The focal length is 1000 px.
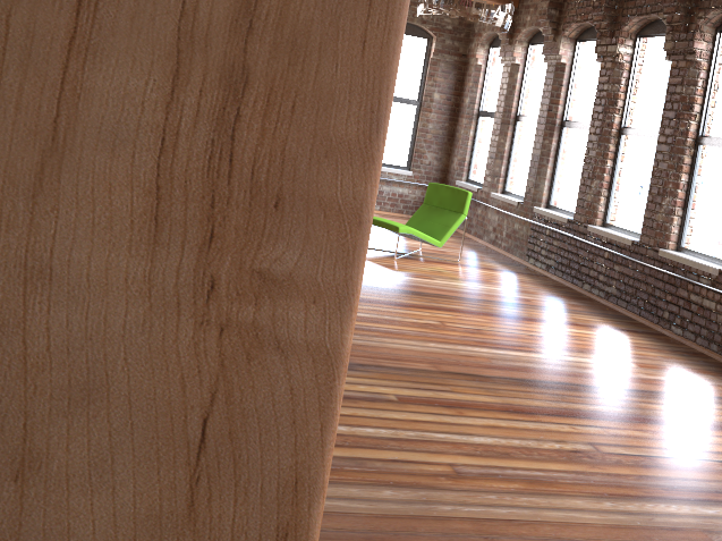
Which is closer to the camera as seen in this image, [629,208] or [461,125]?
[629,208]

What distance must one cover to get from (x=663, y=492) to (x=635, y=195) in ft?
18.3

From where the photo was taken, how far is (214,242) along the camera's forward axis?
66 centimetres

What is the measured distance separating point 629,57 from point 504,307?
10.6 feet

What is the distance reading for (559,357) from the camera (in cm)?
694

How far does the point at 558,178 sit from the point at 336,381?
11046 mm

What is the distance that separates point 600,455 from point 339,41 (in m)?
4.54

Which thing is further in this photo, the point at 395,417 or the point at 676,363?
the point at 676,363

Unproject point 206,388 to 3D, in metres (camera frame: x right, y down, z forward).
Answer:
(-0.10, 0.08, 0.67)

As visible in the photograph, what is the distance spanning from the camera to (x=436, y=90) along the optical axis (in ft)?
48.1

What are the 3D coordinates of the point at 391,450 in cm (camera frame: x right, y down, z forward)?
(14, 78, 452)

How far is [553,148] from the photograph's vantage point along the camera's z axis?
11518 millimetres

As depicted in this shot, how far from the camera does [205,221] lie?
0.65m

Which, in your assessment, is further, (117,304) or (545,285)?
(545,285)

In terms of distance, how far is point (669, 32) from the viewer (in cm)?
882

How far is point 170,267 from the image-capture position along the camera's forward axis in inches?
25.7

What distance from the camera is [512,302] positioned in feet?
29.3

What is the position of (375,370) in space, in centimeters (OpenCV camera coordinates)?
(9, 56, 584)

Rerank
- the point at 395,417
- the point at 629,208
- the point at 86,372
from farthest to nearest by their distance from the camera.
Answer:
1. the point at 629,208
2. the point at 395,417
3. the point at 86,372

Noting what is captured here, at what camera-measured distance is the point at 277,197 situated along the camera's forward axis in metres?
0.66

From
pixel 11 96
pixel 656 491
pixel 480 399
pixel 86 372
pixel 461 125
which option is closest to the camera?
pixel 11 96

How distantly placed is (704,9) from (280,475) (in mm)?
8580

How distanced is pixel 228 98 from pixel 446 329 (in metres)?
6.71
